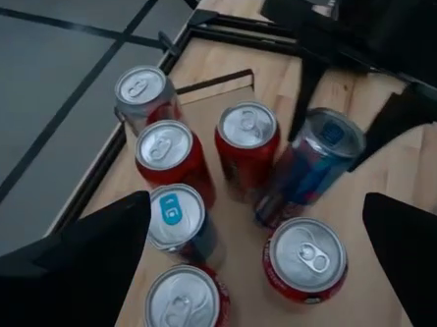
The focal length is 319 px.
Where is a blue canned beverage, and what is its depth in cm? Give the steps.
Position in the image: (312, 165)
Opposite edges: (281, 156), (331, 186)
Size in pixels = sqrt((331 - 281)^2 + (186 - 156)^2) = 58 px
Actual size: about 4.9 cm
Distance from the camera = focal length * actual size / size in pixels = 319 * 4.9 / 58 = 27.0 cm
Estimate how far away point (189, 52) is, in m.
0.750
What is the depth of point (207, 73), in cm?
70.9
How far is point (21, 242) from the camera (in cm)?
142.1
